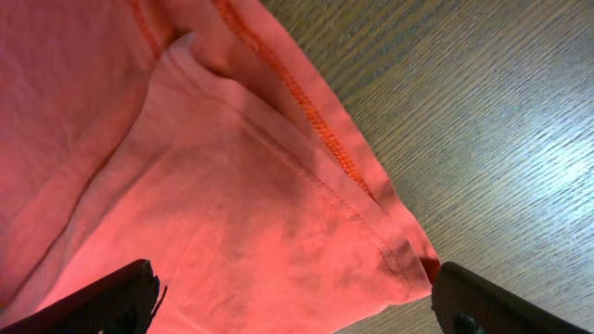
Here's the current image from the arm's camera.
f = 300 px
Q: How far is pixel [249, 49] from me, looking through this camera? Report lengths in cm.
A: 14.9 centimetres
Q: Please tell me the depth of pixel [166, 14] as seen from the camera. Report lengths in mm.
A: 151 millimetres
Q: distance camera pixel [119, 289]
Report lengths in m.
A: 0.076 metres
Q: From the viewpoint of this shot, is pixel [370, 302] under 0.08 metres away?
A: Nope
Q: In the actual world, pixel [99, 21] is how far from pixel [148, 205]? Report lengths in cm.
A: 10.6 centimetres
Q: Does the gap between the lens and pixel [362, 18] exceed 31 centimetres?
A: Nope
